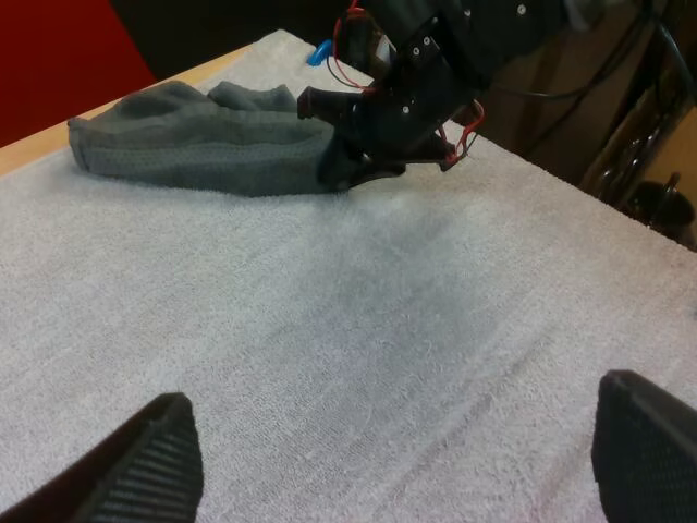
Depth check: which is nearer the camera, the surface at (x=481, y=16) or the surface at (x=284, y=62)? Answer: surface at (x=481, y=16)
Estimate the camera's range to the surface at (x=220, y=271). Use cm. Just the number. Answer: 52.7
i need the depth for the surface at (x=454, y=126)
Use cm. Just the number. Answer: 70.4
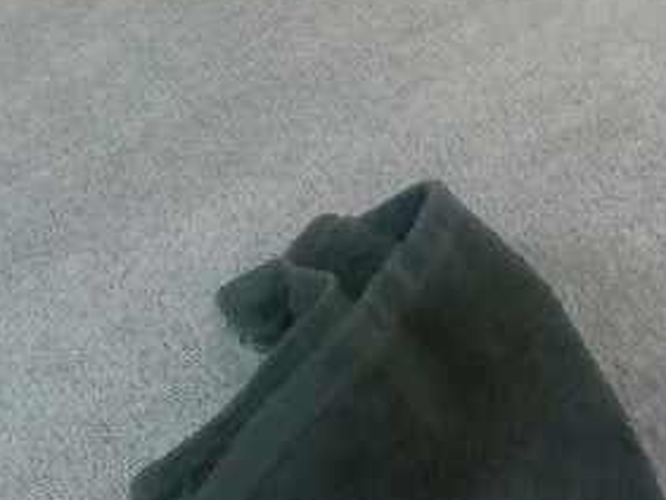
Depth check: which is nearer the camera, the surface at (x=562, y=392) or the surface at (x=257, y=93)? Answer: surface at (x=562, y=392)
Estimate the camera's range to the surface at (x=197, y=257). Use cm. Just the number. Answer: 49.5
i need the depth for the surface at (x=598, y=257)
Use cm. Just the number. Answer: 50.4
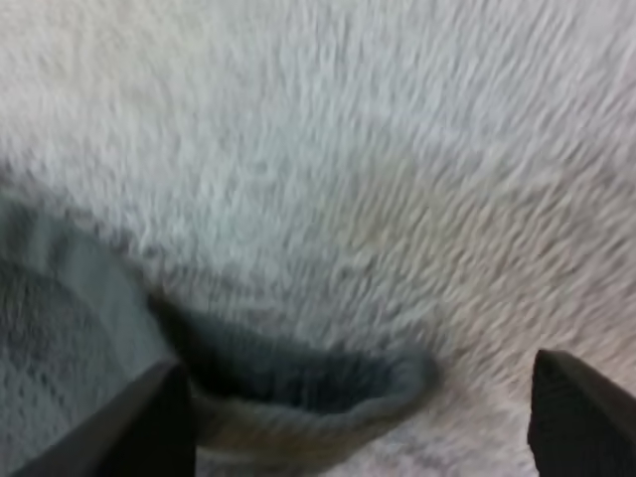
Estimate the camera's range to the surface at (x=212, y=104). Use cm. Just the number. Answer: 14.6
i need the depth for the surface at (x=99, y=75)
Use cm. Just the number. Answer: 15.6
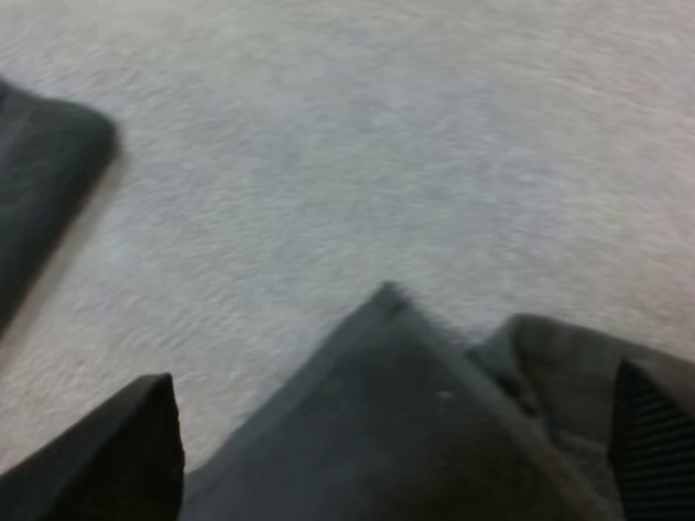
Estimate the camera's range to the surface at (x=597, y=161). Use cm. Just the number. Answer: 31.3
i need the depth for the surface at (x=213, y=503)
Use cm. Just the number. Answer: 29.3
